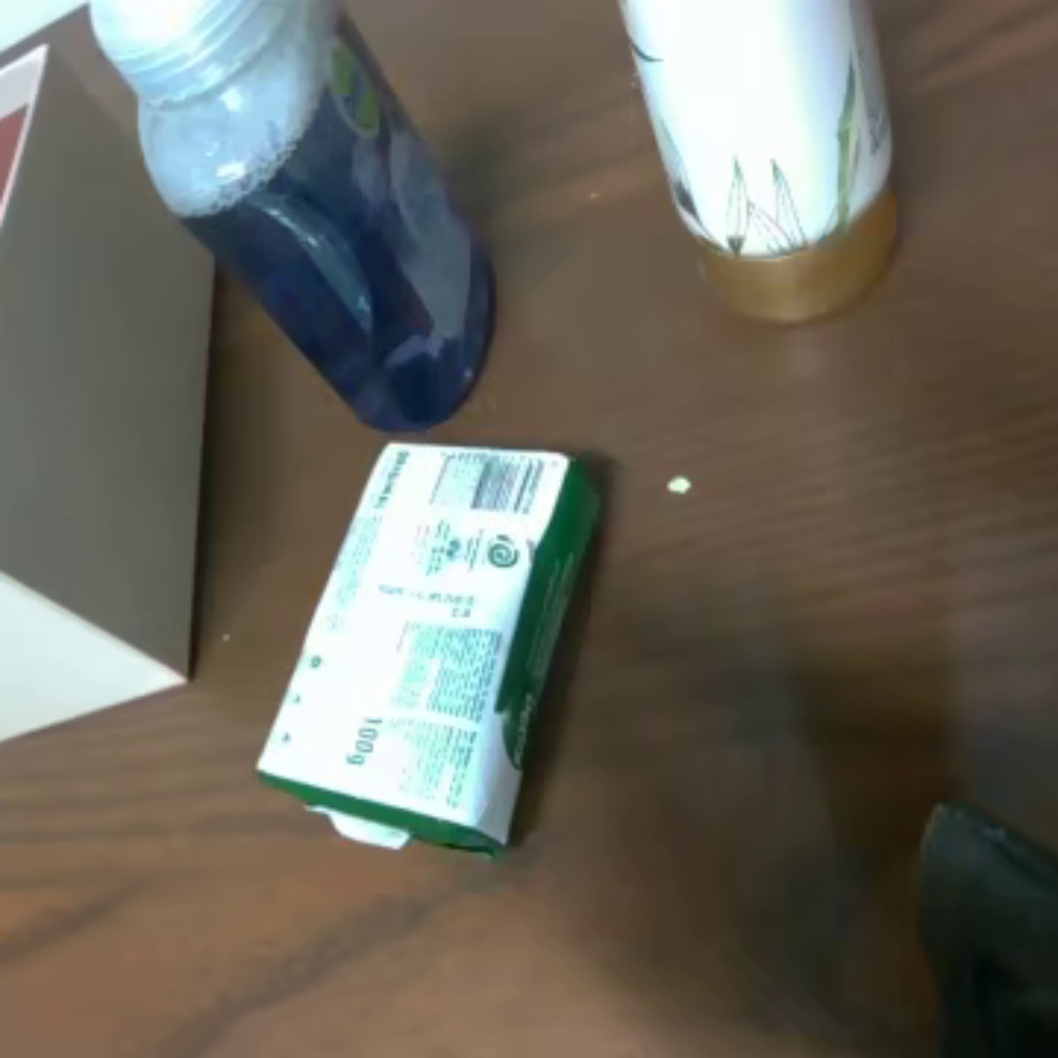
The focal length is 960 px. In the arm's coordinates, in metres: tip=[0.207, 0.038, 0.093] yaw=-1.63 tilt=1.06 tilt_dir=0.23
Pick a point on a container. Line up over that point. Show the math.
Container: at (295, 177)
Going straight down, the gripper lands at: (707, 993)
Offset right in the picture ≈ -0.050 m
Offset up in the picture ≈ 0.161 m
Picture right, in the arm's axes = (cos(yaw), sin(yaw)) = (cos(-1.63), sin(-1.63)) = (-0.059, -0.998)
Picture up, in the arm's axes = (-sin(yaw), cos(yaw)) = (0.998, -0.059)
Move = offset right × picture right + offset up × picture up = -0.050 × (-0.059, -0.998) + 0.161 × (0.998, -0.059) = (0.164, 0.040) m
Goal = tip + move = (0.207, 0.038) + (0.164, 0.040) = (0.371, 0.078) m
Distance to move = √(0.164² + 0.040²) = 0.169 m
Already lined up (within 0.02 m)? 0.169 ≥ 0.02, so no
